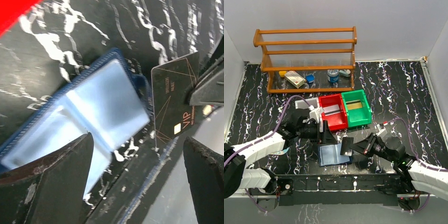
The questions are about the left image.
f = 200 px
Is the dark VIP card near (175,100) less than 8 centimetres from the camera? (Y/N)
N
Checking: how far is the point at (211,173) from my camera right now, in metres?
0.085 metres
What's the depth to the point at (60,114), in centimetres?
18.8 centimetres
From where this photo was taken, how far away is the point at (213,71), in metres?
0.183 metres
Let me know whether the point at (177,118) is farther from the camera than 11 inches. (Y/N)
N
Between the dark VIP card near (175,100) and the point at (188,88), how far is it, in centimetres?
1.8 centimetres
